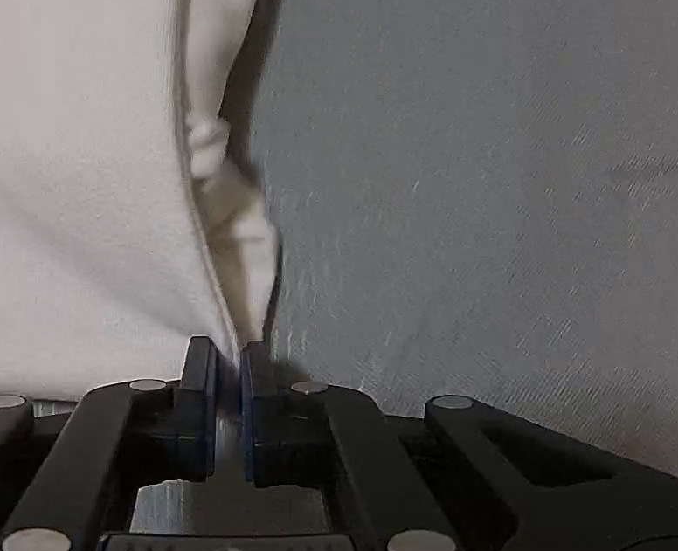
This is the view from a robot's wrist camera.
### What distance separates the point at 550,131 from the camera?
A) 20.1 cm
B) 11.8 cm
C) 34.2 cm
A) 20.1 cm

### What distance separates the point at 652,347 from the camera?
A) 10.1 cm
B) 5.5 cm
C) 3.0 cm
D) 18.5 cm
D) 18.5 cm

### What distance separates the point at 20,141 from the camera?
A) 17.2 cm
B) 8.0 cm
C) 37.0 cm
A) 17.2 cm

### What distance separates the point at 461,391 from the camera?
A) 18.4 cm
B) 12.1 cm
A) 18.4 cm

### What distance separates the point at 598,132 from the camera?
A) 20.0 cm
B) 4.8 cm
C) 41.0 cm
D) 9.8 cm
A) 20.0 cm

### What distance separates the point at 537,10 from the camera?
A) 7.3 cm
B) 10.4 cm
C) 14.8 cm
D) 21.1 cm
D) 21.1 cm

